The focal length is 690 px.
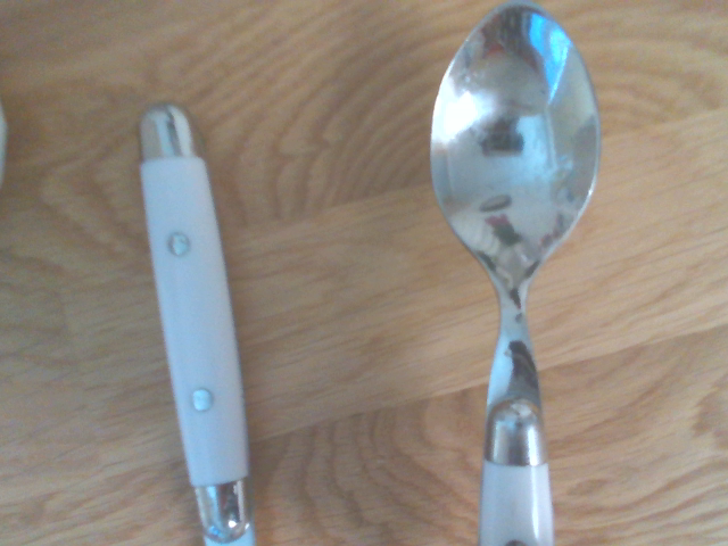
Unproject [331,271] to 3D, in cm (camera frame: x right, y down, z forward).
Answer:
(-0.8, 0.1, 17.1)

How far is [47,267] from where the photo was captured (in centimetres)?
17.1

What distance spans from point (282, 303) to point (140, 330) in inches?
1.39

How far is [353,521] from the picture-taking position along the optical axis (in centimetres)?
17.0

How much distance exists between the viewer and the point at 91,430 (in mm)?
170

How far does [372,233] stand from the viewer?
0.561ft

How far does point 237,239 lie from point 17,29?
0.074 meters

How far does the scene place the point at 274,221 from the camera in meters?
0.171

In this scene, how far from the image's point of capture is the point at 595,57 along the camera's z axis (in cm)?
17.1

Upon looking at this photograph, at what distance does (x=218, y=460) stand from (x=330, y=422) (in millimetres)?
29

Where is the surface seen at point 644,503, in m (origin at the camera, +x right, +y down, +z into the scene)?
(0.068, 0.058, 0.170)

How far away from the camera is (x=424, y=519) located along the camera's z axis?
170 millimetres

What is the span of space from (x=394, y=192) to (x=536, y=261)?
0.045 m

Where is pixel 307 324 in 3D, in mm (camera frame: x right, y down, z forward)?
(-14, 14, 171)

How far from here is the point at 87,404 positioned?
170mm

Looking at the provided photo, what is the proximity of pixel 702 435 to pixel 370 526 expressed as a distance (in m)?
0.084

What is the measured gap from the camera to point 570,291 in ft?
0.561

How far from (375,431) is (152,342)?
0.194 feet
